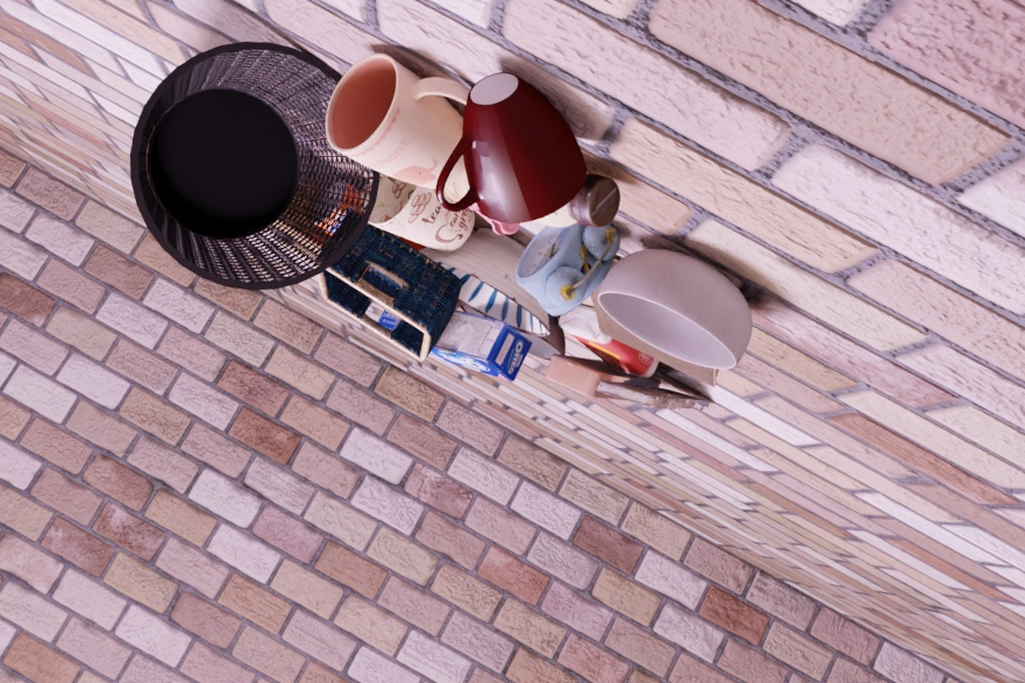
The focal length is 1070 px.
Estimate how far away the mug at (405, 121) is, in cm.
85.3
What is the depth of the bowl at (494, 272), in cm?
118.7
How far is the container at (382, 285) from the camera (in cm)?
117.8
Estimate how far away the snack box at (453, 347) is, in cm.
130.1
